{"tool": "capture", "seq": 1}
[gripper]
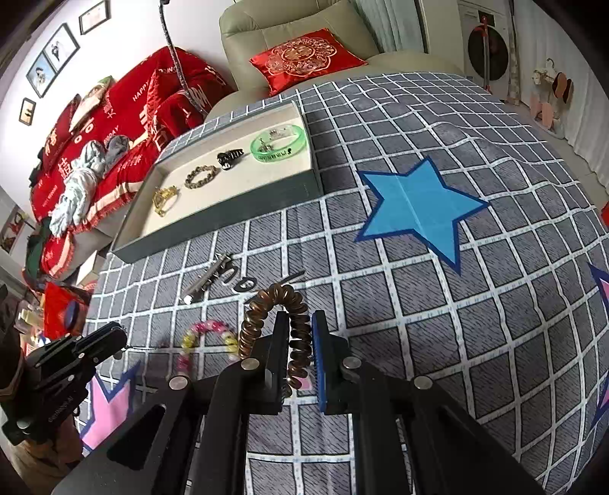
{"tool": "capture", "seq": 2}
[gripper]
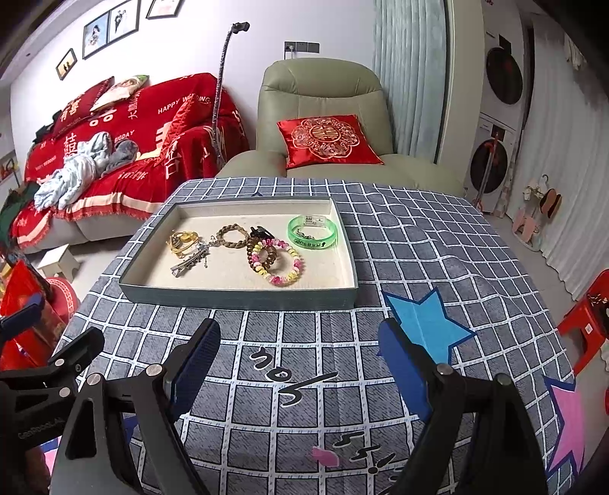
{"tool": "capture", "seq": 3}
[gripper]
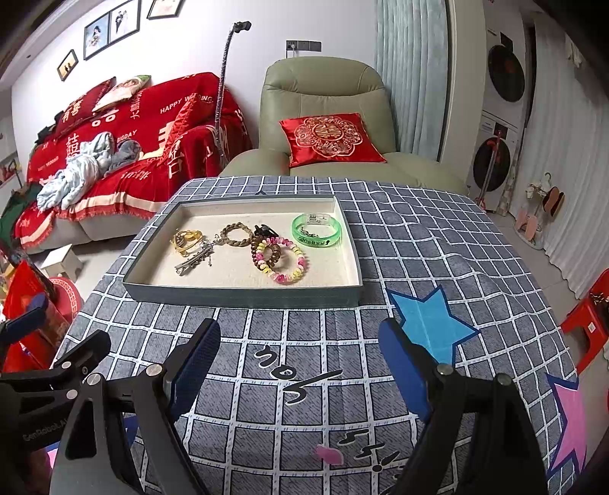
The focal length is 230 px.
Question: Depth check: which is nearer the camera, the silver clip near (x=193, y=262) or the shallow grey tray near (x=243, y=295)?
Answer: The shallow grey tray

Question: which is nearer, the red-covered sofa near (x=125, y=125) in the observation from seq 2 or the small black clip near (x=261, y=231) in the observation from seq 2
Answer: The small black clip

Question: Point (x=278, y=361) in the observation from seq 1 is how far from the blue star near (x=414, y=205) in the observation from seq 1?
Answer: 6.8 inches

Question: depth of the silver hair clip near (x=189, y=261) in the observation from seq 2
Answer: 11.8 inches

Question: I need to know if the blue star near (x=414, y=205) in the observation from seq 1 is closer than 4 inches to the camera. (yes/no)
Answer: No

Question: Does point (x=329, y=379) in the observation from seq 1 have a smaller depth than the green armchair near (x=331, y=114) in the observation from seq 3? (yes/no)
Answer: Yes

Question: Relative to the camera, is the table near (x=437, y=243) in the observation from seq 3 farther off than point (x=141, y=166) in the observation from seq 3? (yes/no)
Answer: No

